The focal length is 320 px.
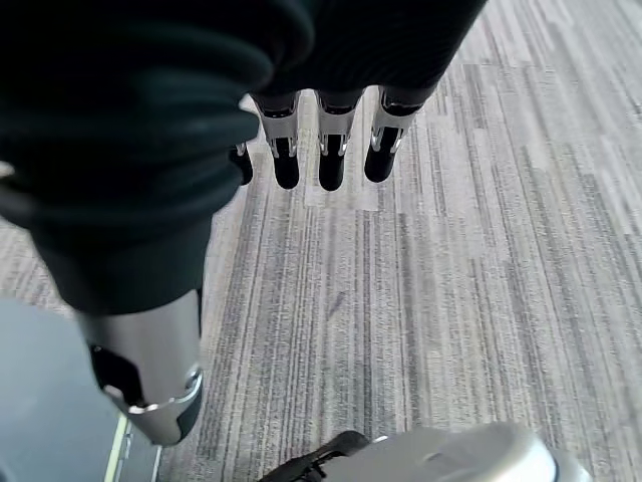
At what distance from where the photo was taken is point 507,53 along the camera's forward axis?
0.899m

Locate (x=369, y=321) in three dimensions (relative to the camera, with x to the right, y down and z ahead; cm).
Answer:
(11.4, 11.7, 56.4)

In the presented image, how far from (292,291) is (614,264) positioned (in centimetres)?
65.7

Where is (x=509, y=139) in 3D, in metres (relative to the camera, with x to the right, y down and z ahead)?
(0.486, -0.280, 0.760)

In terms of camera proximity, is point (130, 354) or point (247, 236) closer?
point (130, 354)

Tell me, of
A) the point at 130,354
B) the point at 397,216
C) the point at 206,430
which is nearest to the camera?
the point at 130,354

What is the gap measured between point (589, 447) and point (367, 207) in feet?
1.784

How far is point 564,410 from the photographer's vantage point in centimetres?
52.0

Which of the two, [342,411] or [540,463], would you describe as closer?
[540,463]

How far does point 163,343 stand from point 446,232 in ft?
2.191

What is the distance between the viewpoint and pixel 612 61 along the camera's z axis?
35.67 inches

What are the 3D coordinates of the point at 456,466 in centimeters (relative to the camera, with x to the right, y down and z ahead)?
(9.3, 12.9, 19.6)

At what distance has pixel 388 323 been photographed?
1.855 feet

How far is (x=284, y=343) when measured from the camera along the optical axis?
539 mm

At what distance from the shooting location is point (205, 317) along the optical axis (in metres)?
0.548

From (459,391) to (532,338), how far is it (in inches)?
6.86

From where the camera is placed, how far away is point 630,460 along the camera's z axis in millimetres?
489

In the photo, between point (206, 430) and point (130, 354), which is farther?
point (206, 430)

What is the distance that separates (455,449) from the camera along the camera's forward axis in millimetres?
215

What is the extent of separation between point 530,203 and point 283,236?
0.539 m

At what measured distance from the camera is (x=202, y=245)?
65 millimetres

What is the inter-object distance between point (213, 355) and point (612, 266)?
796mm

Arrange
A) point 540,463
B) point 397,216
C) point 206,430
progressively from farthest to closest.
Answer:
point 397,216, point 206,430, point 540,463
